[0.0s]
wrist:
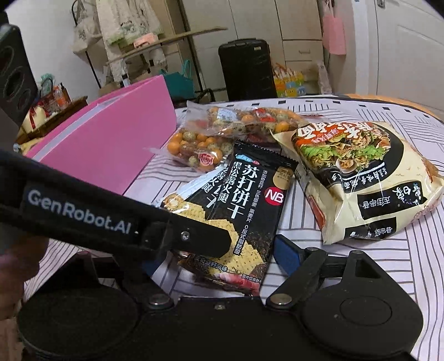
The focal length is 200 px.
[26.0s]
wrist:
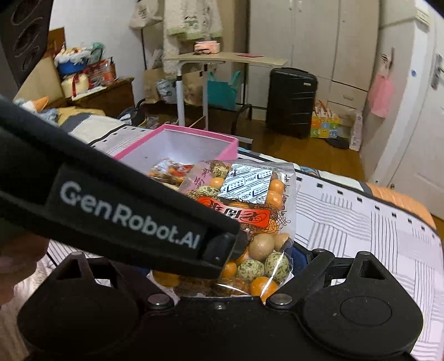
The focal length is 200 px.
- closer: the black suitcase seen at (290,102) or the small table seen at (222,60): The small table.
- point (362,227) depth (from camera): 0.349 meters.
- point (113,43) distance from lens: 1.152 meters.
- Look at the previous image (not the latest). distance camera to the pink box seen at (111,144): 0.229 meters.
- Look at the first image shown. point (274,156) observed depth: 0.167 meters.
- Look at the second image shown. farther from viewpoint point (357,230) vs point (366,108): Point (366,108).
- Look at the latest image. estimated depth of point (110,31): 1.064 meters.
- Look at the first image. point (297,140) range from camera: 0.183 meters.
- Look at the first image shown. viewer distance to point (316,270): 0.073 meters.
